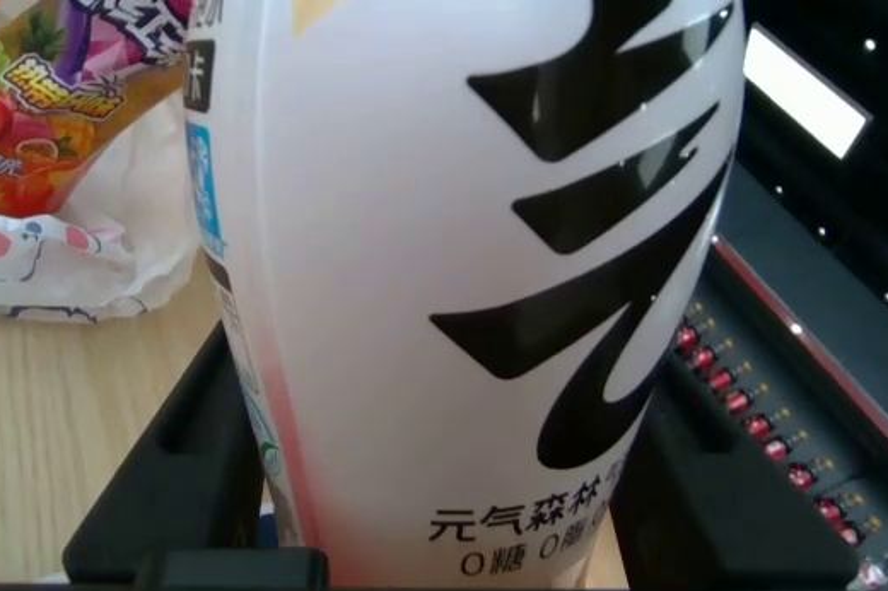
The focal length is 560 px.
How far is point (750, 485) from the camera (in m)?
0.073
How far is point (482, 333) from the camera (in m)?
0.060
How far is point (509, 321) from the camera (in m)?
0.060
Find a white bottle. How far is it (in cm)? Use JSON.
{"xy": [490, 292], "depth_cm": 5.8}
